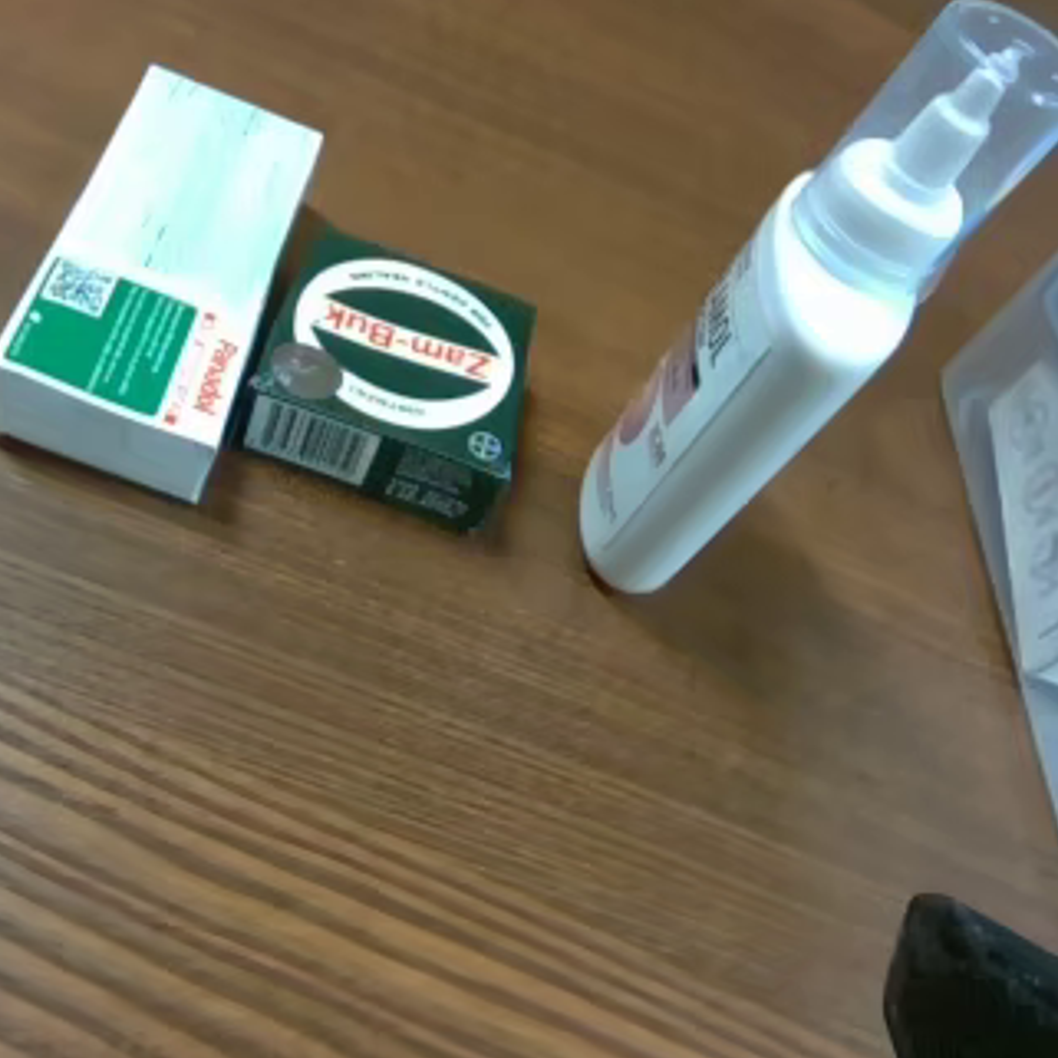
Judging by the image, how wide do you think the white-and-green box at (126,341) is? In millimetres, please.

around 49 mm

Across, is the green Zam-Buk box at (390,374) bigger than 30 mm?

yes

Camera distance of the white spray bottle at (809,311)? In millimetres, please.

around 200 mm

Guess how far the white-and-green box at (126,341) is from the lens. In millimetres, please.

around 236 mm

